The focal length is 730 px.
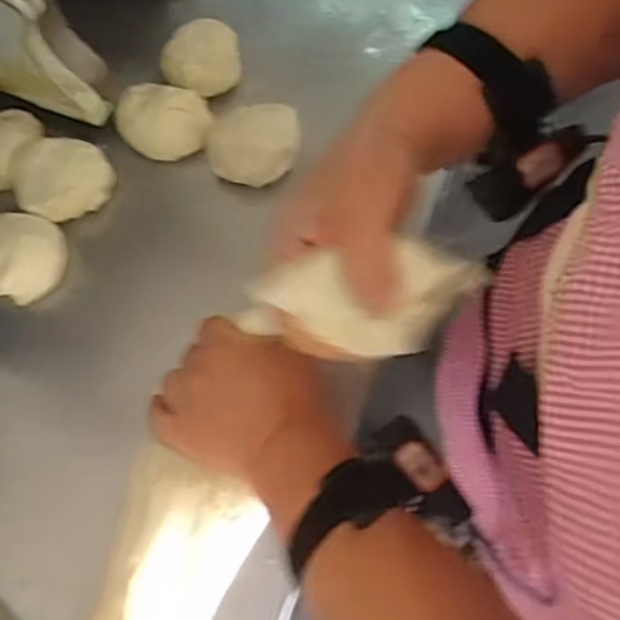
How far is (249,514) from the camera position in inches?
19.30

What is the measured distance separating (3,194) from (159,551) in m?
0.316

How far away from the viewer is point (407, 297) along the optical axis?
0.346 meters

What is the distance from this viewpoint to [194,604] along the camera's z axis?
1.592 feet

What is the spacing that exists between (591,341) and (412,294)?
0.090 meters

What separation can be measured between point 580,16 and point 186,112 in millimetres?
329

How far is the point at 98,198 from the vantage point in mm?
577

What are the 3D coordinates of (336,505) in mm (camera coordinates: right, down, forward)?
(15, 106, 453)

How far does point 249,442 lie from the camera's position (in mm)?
467

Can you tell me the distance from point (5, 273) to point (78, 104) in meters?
0.140

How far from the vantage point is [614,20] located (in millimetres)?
356

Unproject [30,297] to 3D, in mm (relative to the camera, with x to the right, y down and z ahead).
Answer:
(-212, -14, 565)

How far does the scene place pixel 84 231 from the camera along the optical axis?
0.607 metres

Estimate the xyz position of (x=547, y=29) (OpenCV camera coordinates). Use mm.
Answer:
(122, -144, 354)

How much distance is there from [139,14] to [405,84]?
0.404 meters

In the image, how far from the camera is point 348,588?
1.245ft

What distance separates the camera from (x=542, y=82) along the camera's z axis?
372 millimetres
